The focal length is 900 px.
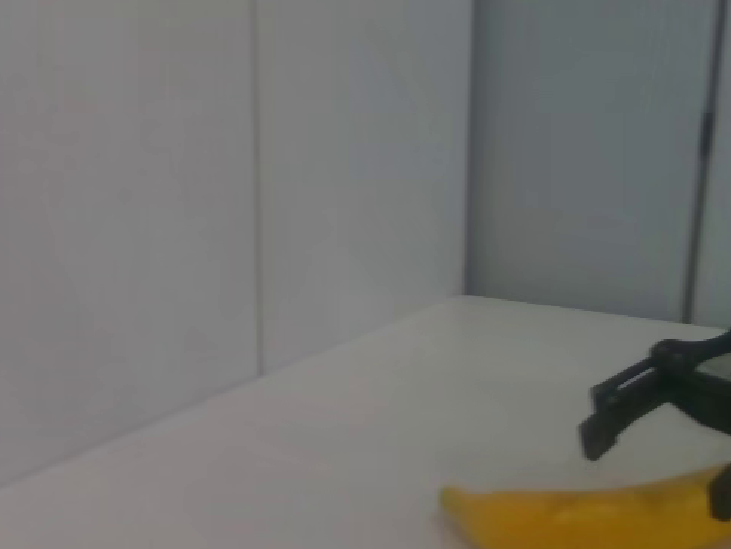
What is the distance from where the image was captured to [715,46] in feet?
2.859

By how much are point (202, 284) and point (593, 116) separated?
1.569 feet

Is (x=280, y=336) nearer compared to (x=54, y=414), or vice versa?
(x=54, y=414)

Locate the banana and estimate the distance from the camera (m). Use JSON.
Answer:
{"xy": [572, 530], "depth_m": 0.456}

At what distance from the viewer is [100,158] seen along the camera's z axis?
1.867 ft

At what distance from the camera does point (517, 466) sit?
57.3cm

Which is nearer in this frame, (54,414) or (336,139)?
(54,414)

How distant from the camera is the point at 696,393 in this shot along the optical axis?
17.48 inches

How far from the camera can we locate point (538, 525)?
46.0cm

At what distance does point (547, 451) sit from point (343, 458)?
13.4 cm

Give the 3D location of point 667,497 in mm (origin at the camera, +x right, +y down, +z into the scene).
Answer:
(157, 116, 478)

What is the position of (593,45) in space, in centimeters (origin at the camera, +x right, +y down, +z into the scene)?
(22.9, -23.0, 92.6)

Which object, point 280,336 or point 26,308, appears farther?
point 280,336

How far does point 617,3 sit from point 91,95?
1.858 ft

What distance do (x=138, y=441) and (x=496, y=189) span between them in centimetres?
54.0

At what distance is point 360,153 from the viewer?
2.701 ft

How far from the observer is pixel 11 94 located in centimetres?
51.0

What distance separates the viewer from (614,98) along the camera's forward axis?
3.037ft
